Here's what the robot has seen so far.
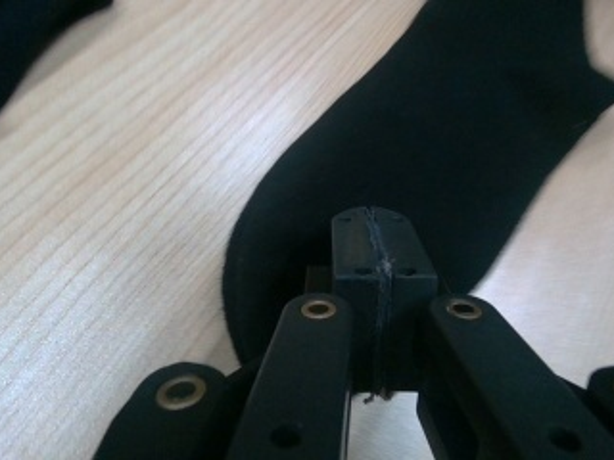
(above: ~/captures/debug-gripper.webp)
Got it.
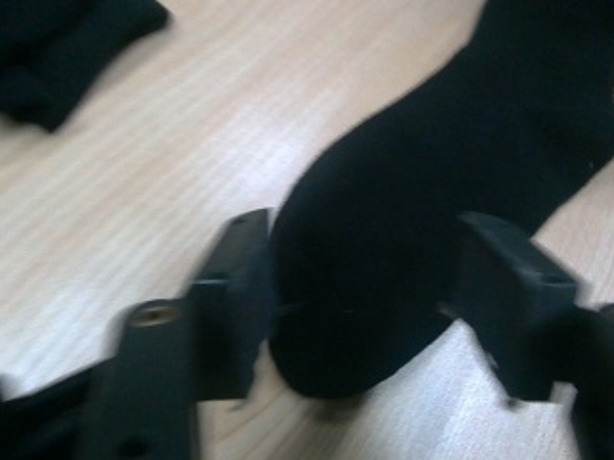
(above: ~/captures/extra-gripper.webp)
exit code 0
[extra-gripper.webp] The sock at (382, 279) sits fourteen centimetres from the camera.
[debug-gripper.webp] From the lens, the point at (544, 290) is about thirteen centimetres away.
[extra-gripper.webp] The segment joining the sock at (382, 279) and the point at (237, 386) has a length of seven centimetres.
